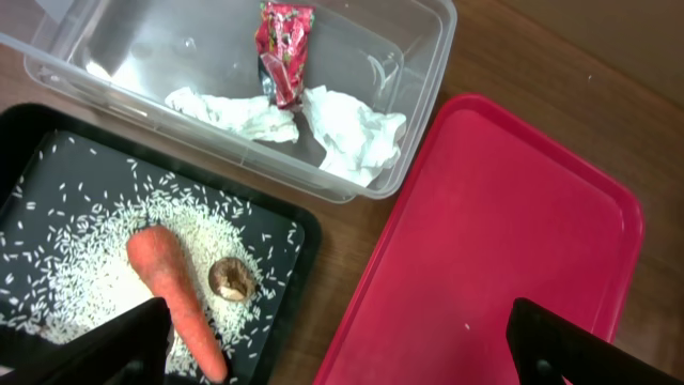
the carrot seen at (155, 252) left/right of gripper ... left
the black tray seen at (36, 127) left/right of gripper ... left
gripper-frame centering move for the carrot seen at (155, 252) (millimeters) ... 150 to the left; 93 down
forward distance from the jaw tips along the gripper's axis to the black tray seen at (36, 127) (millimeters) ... 216
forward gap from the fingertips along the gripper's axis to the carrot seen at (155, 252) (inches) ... 6.2
